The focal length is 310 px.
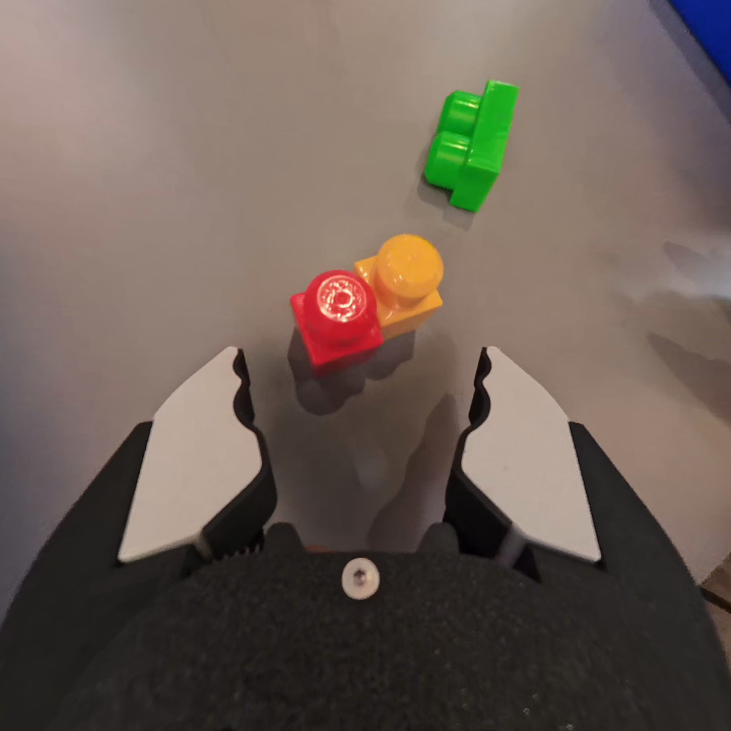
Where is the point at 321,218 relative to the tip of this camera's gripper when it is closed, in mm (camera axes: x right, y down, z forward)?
(-24, -75, 34)

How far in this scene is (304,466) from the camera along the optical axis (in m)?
0.15

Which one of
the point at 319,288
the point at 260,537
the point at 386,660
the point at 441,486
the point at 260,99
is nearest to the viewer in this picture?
the point at 386,660

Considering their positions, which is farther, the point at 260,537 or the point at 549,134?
the point at 549,134

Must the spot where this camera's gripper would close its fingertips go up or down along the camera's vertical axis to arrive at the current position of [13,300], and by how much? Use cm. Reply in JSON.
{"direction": "up", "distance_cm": 2.0}

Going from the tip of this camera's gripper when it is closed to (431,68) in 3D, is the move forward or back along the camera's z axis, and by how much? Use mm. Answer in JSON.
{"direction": "forward", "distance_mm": 70}

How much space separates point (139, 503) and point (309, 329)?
0.07m

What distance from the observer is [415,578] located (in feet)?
0.16

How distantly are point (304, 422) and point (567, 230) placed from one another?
211mm

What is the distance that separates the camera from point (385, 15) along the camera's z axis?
21.6cm

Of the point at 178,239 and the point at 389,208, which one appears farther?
the point at 389,208

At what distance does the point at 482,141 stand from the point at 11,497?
27.8 cm

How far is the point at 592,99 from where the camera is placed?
235mm

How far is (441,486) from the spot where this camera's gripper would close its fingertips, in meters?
0.08

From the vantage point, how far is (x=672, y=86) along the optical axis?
9.99 inches

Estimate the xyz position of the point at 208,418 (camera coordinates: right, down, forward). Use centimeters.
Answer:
(-4.4, 1.5, 8.5)

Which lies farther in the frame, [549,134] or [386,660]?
[549,134]

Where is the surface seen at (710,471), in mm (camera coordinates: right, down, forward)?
(211, 65, 187)

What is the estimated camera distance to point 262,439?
0.259 feet

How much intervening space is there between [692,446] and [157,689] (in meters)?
0.27

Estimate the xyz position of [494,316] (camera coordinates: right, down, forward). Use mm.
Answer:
(77, -29, 184)

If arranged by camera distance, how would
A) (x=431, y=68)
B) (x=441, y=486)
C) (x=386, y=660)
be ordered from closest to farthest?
1. (x=386, y=660)
2. (x=441, y=486)
3. (x=431, y=68)

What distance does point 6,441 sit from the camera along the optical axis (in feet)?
0.43

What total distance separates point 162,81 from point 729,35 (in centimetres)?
43.9

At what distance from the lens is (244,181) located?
17.4 cm

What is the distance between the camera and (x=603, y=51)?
9.75 inches

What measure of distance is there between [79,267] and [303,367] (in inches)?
4.65
